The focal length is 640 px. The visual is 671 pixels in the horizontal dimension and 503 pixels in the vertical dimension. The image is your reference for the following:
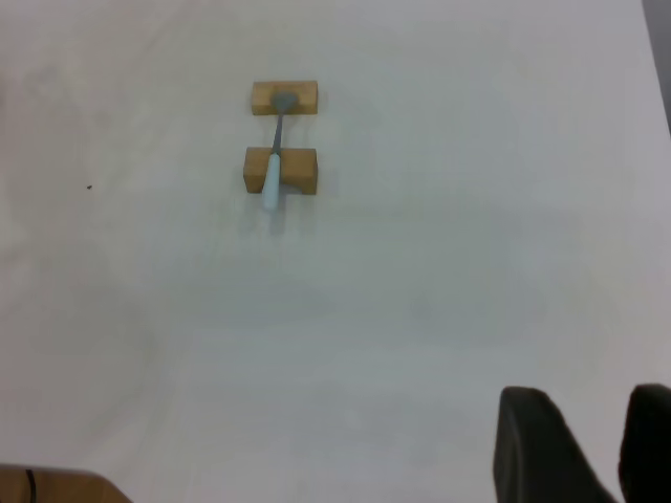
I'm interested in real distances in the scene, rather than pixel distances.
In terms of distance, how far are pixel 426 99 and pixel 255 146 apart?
0.546 ft

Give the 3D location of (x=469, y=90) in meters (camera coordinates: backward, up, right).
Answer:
(-0.603, 0.157, 0.131)

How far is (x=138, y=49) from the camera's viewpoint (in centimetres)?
65.1

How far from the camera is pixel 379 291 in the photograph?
1.670 ft

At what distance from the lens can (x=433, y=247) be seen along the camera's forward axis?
0.525 metres

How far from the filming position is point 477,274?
20.16 inches

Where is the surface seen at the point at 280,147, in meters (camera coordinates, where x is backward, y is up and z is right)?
(-0.575, 0.099, -0.045)

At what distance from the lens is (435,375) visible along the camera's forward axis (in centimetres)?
47.4

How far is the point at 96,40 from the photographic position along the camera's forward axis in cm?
66.0

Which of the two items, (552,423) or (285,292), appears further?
(285,292)

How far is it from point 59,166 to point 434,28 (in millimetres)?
385

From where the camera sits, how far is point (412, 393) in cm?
46.8

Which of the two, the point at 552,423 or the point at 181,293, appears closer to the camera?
the point at 552,423

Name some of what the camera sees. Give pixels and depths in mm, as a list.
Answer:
- spoon [275,158]: 532 mm

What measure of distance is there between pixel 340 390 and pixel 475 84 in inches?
12.69

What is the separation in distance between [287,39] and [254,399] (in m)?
0.370

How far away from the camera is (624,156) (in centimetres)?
55.8

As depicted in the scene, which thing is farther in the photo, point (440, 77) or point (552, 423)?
point (440, 77)
